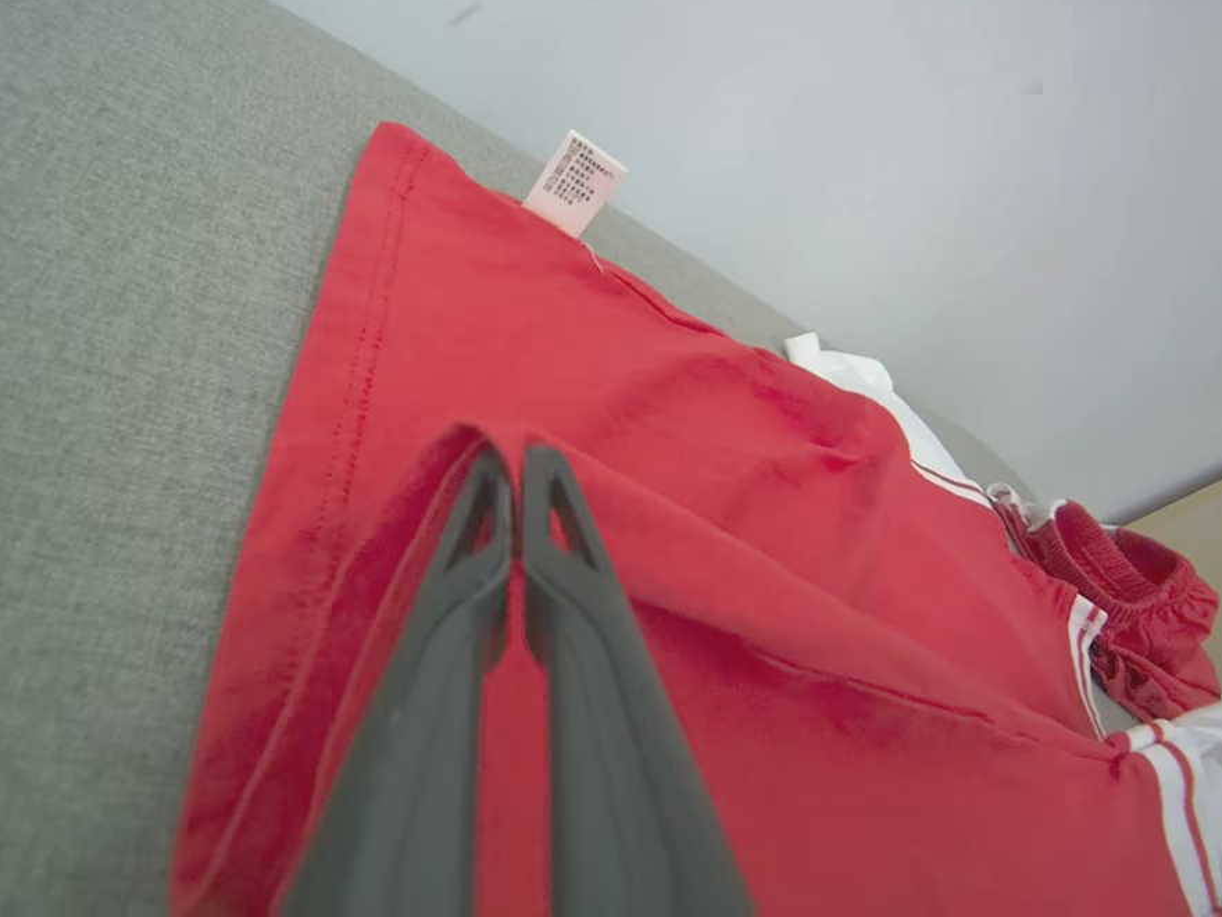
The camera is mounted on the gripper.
From the image, the width of the care label at column 581, row 178 is estimated at 23mm.
